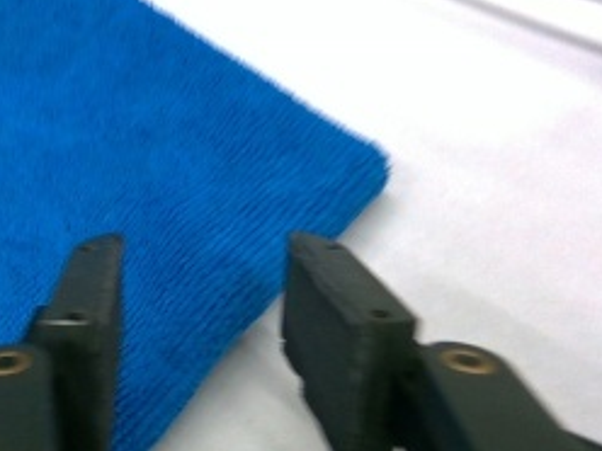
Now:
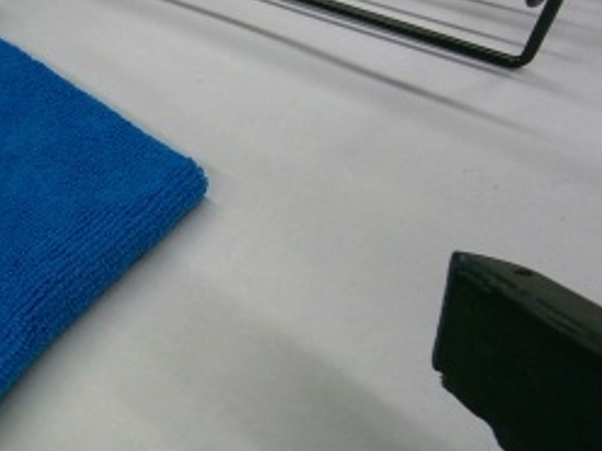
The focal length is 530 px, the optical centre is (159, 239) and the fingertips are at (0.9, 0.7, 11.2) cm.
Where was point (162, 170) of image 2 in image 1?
[343, 158]
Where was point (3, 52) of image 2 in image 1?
out of view
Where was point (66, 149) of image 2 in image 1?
[217, 125]
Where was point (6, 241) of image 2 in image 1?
[159, 239]
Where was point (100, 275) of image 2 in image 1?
[279, 286]
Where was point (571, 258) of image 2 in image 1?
out of view
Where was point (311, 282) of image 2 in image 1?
[528, 301]
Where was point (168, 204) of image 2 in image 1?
[354, 201]
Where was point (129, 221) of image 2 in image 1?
[312, 221]
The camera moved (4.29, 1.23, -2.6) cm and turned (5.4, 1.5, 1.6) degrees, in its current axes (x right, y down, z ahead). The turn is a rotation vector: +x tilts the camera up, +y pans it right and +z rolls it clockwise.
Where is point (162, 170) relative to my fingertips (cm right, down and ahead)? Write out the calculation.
Same point in image 1: (343, 158)
Lens distortion: small
Without the rotation = (343, 158) rotated by (-5.4, -1.5, -1.6) degrees = (324, 204)
Shift in x = 324 - 162 = 162 px
Pixels from centre = 324 - 159 = 165 px
Depth = (focal length * move right - pixels from centre * move ahead) / shift = (530 * 4.29 - 165 * (-2.6)) / 162 = (2273.7 - (-429)) / 162 = 2702.7 / 162 = 16.7 cm
Right of the camera = (x - centre x) * depth / focal length = (162 - 159) * 16.7 / 530 = 0.1 cm
Down from the camera = (y - centre y) * depth / focal length = (170 - 239) * 16.7 / 530 = -2.2 cm
Offset = (right, down, depth) - fingertips = (0.1, -2.2, 16.7) - (0.9, 0.7, 11.2) = (-0.8, -2.9, 5.5) cm
Between the fingers? no
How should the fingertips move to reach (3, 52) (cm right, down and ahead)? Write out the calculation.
Same point in image 1: out of view, so can't triangulate
Estimated depth ≈ 22.0 cm
Right of the camera = (x - centre x) * depth / focal length = (3 - 159) * 22.0 / 530 = -6.5 cm
Down from the camera = (y - centre y) * depth / focal length = (52 - 239) * 22.0 / 530 = -7.8 cm
Offset = (right, down, depth) - fingertips = (-6.5, -7.8, 22.0) - (0.9, 0.7, 11.2) = (-7.4, -8.5, 10.8) cm
Between the fingers? no
